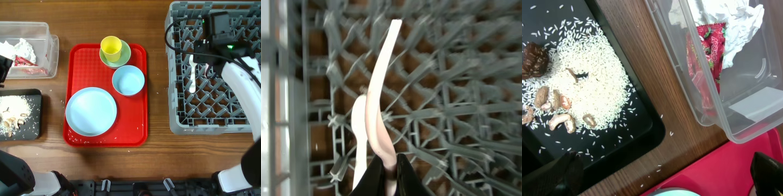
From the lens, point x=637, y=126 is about 28.0 cm away.
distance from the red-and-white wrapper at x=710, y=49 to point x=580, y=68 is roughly 18.5 cm
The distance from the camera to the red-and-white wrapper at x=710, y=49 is 25.3 cm.
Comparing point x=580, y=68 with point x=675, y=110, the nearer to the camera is point x=580, y=68.
